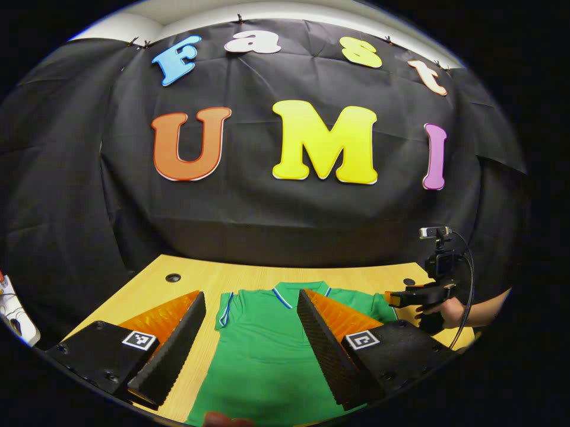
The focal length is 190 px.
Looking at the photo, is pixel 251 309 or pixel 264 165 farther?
pixel 264 165

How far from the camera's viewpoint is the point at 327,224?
1.974 feet

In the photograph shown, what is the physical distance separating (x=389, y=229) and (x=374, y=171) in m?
0.233

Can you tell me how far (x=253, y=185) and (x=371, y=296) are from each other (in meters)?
0.519

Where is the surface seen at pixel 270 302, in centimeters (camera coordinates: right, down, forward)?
(-3.1, 27.0, 45.9)

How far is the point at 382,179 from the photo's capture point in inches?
22.23

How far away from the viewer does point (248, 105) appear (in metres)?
0.520

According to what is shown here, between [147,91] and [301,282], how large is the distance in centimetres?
102.4

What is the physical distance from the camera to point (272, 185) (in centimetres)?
57.3

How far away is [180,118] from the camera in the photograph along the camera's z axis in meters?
0.519

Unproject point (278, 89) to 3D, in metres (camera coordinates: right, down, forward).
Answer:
(-0.002, -0.464, 0.501)

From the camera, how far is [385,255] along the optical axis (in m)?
0.642

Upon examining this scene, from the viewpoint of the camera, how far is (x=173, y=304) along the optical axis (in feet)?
0.332

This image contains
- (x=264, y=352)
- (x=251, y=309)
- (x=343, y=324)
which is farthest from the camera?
(x=251, y=309)

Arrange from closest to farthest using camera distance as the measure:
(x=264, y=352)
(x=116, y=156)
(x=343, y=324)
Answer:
1. (x=343, y=324)
2. (x=264, y=352)
3. (x=116, y=156)

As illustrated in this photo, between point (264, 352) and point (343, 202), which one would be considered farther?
point (343, 202)

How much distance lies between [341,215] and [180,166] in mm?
567

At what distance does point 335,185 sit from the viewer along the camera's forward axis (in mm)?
568

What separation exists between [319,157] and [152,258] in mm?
791

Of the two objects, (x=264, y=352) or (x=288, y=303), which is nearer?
(x=264, y=352)

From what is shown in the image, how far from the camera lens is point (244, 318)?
0.385 meters

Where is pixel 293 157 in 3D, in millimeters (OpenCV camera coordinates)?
(30, -191, 550)

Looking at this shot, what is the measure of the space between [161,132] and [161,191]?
0.257 m
